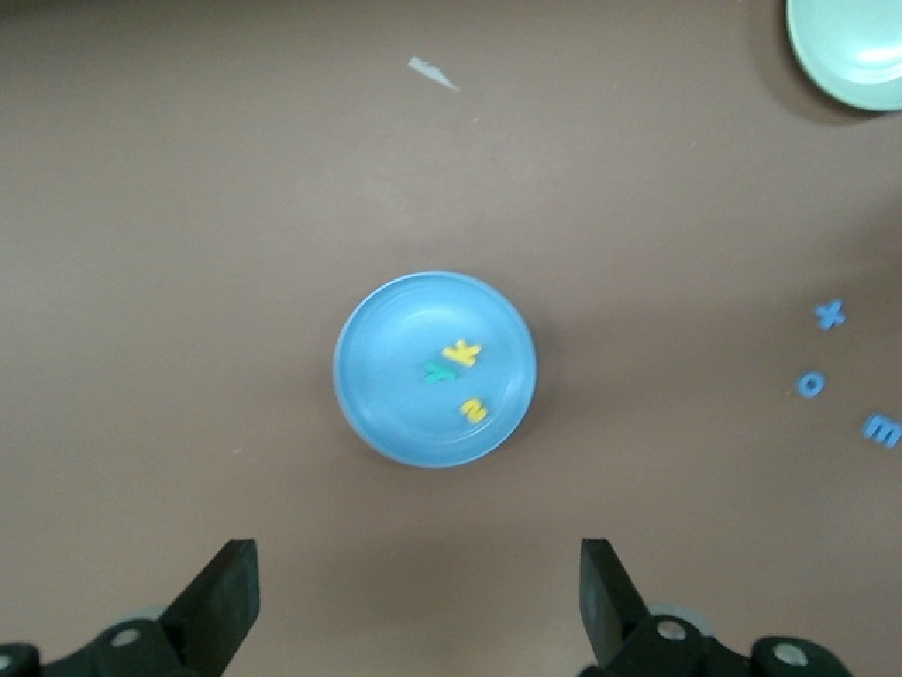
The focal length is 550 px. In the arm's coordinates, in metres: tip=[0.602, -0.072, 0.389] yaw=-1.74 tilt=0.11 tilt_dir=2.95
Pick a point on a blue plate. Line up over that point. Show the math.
Blue plate: at (382, 382)
Going straight down, the gripper lands at: (446, 328)
Offset right in the picture ≈ -0.066 m
Offset up in the picture ≈ -0.055 m
Picture right, in the arm's axes = (cos(yaw), sin(yaw)) = (cos(-1.74), sin(-1.74)) = (-0.168, -0.986)
Picture up, in the arm's axes = (-sin(yaw), cos(yaw)) = (0.986, -0.168)
Move = offset right · picture right + offset up · picture up = -0.066 · (-0.168, -0.986) + (-0.055) · (0.986, -0.168) = (-0.043, 0.074) m
Goal = tip + move = (0.602, -0.072) + (-0.043, 0.074) = (0.559, 0.002) m
Distance to move = √((-0.043)² + 0.074²) = 0.086 m
Lined up already (within 0.02 m)? 0.086 ≥ 0.02, so no
